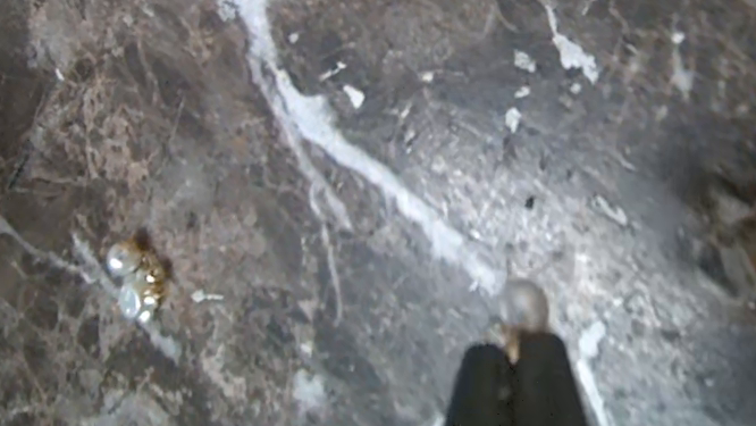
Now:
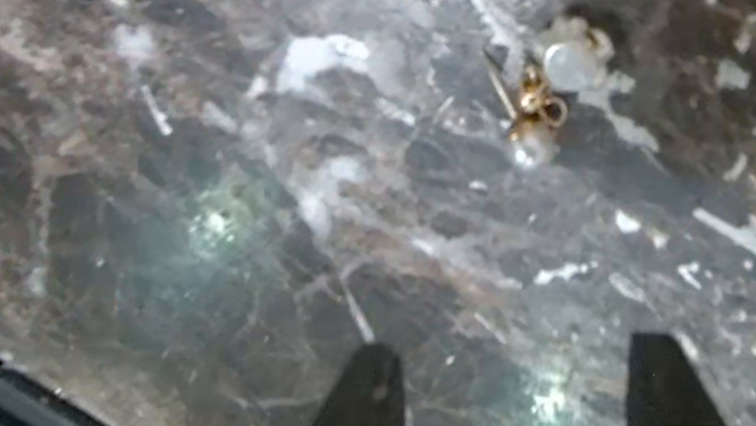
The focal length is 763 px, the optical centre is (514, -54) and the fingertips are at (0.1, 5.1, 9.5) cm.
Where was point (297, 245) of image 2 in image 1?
out of view
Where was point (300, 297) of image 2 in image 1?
out of view
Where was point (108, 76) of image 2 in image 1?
[279, 415]
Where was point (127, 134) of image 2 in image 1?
out of view
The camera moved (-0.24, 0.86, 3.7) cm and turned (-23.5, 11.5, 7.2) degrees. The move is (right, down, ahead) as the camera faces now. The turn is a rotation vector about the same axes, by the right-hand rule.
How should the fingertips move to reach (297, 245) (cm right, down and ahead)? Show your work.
In image 1: out of view, so can't triangulate
Depth ≈ 14.6 cm
Right of the camera ≈ -4.2 cm
Down from the camera ≈ 5.3 cm
From the fingertips = (right, down, depth) - fingertips = (-4.2, 5.3, 14.6) - (0.1, 5.1, 9.5) = (-4.3, 0.2, 5.1) cm
Between the fingers? no
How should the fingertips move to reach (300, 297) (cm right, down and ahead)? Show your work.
In image 1: out of view, so can't triangulate
Depth ≈ 15.1 cm
Right of the camera ≈ -4.3 cm
Down from the camera ≈ 6.5 cm
From the fingertips = (right, down, depth) - fingertips = (-4.3, 6.5, 15.1) - (0.1, 5.1, 9.5) = (-4.4, 1.4, 5.6) cm
Between the fingers? no
